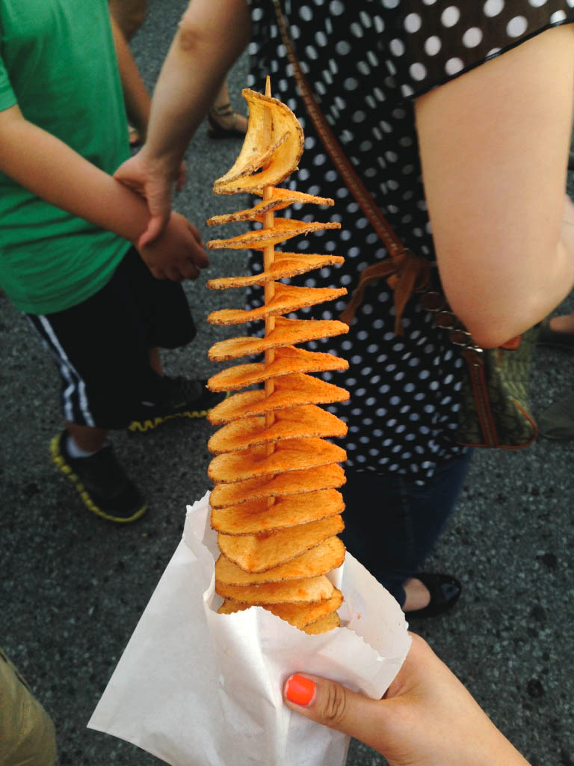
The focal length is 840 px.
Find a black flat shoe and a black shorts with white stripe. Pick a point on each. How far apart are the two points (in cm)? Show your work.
Black flat shoe: at (439, 595), depth ≈ 117.9 cm
Black shorts with white stripe: at (115, 344), depth ≈ 106.6 cm
Offset in the image plane ≈ 55.3 cm
Depth offset = 117.9 - 106.6 = 11.3 cm
Distance = √(offset in the image plane² + depth offset²) = √(55.3² + 11.3²) = 56.4 cm
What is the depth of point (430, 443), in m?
0.81
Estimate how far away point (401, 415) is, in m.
0.78
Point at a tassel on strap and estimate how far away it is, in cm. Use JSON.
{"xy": [396, 280], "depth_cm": 68.1}
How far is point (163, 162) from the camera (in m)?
0.87
